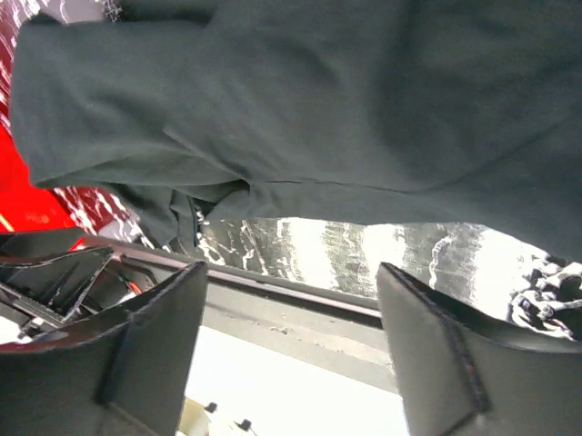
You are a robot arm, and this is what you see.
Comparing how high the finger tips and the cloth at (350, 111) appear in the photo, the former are lower.
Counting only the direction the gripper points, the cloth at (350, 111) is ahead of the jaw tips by 7.9cm.
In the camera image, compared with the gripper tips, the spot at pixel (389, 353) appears lower.
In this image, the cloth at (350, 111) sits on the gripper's right.
